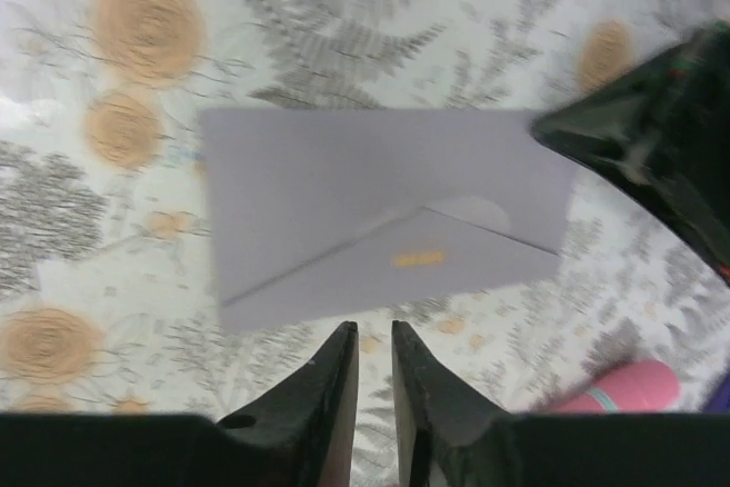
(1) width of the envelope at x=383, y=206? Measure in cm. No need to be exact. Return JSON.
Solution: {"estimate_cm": 11}
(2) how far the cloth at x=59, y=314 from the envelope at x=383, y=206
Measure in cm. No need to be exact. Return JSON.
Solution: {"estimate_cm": 16}
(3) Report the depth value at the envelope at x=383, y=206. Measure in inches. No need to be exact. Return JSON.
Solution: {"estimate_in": 10}
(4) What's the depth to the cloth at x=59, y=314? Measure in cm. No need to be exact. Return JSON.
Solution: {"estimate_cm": 22}
